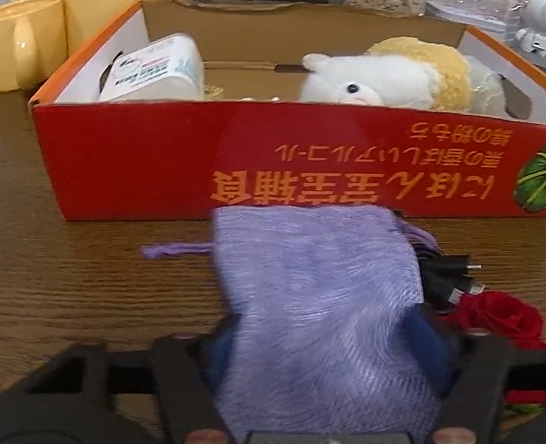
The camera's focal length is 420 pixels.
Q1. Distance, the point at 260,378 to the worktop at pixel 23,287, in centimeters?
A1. Around 13.0 cm.

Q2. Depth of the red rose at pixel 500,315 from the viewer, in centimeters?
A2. Around 13.8 cm.

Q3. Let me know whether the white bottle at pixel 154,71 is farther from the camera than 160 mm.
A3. Yes.

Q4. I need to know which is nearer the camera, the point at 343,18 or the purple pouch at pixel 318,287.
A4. The purple pouch at pixel 318,287.

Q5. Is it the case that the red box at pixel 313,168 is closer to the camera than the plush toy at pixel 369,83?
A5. Yes.

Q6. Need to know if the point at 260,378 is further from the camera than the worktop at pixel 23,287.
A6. No.

